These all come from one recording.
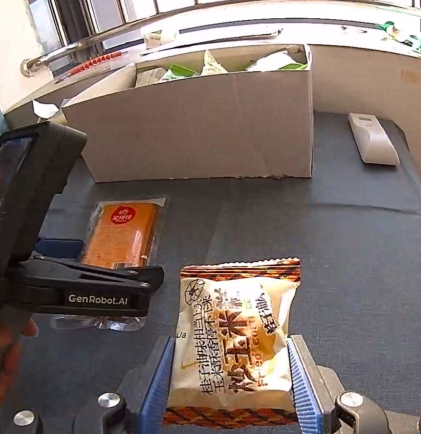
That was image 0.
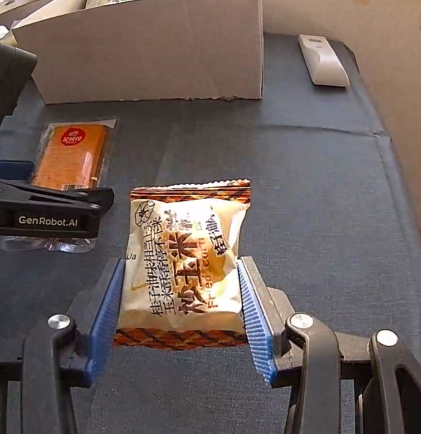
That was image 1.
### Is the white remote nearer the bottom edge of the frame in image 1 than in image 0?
no

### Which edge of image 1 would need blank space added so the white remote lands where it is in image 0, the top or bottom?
top

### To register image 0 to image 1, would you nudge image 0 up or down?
up

